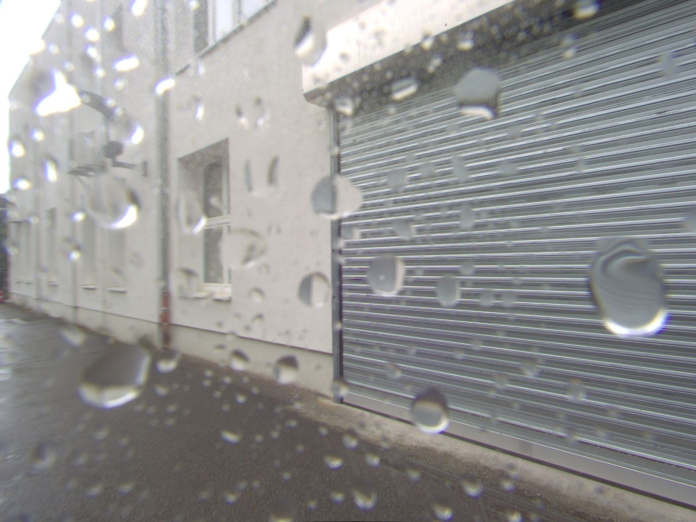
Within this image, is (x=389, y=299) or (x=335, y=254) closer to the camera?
(x=389, y=299)

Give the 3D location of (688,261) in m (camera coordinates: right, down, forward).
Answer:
(2.09, 0.00, 2.60)

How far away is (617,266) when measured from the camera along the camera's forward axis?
112 inches

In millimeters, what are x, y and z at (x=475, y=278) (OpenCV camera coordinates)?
(1065, 138, 3550)

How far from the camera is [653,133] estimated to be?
2733mm

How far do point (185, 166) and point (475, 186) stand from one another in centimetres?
578

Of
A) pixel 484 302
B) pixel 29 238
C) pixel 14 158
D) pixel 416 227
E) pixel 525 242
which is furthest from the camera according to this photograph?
pixel 14 158

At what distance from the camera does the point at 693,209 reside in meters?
2.60

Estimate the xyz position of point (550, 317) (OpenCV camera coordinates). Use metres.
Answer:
(1.50, 0.40, 3.14)

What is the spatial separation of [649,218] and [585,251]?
42 centimetres

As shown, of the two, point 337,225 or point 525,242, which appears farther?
point 337,225

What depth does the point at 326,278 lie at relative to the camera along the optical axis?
4845 millimetres

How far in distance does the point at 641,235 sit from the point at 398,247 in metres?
1.97

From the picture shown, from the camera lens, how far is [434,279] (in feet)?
12.5

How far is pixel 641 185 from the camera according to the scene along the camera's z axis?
2790 mm

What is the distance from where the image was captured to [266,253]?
18.7 feet

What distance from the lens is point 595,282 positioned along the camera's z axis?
293 cm

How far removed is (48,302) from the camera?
1410 cm

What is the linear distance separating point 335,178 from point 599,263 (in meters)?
2.77

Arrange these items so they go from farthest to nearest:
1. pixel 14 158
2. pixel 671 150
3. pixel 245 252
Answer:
pixel 14 158, pixel 245 252, pixel 671 150

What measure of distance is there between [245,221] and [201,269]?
227 centimetres

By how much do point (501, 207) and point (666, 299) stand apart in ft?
4.09
